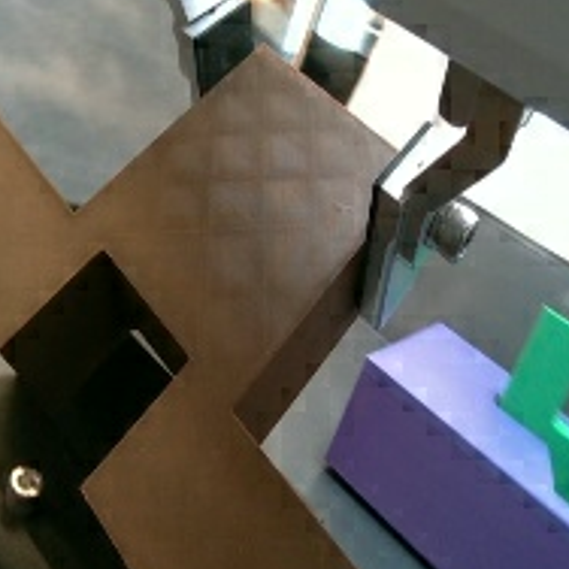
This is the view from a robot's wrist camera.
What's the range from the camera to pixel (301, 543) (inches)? 3.2 in
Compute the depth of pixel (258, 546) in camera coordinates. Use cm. 8.1 cm
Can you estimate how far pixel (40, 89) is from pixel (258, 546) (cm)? 34.4 cm
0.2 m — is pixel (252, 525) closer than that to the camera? yep
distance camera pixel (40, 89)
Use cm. 34.3 cm
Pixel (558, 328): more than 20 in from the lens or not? nope
